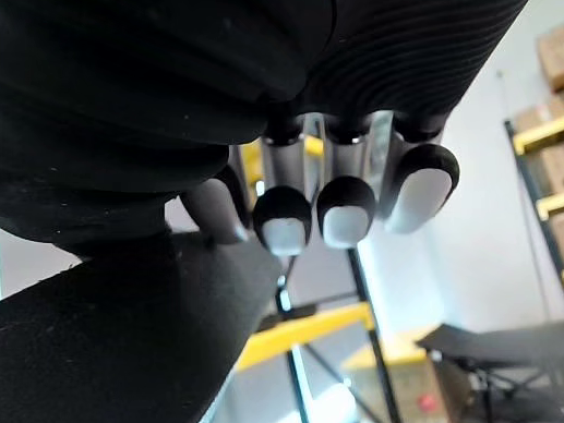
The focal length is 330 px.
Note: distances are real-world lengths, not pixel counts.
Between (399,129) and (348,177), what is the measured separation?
22 mm

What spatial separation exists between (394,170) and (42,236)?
96 mm

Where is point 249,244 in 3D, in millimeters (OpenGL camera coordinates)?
(-16, -17, -166)

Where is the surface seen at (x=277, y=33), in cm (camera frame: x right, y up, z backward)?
(-0.1, 3.2, -6.2)

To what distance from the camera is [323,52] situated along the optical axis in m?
0.073

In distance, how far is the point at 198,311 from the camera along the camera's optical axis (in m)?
0.122

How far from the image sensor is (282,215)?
0.103m

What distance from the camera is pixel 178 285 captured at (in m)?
0.125

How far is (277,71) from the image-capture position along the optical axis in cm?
6.6

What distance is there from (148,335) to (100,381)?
18mm

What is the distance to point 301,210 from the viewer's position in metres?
0.106

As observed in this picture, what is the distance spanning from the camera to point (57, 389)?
3.33 inches

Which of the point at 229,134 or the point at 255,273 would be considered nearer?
the point at 229,134

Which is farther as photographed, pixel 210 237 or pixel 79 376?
pixel 210 237

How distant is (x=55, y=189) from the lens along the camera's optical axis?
68 mm

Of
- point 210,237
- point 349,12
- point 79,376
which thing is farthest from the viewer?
point 210,237

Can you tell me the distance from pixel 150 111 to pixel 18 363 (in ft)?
0.252

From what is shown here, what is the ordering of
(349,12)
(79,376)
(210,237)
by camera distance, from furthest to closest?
(210,237), (79,376), (349,12)

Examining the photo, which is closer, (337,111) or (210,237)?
(337,111)

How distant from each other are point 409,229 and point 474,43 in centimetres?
5.9

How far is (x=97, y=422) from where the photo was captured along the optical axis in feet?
0.276

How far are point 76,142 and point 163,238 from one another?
78mm

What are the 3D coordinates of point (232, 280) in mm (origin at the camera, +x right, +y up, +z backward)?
(-21, -31, -143)
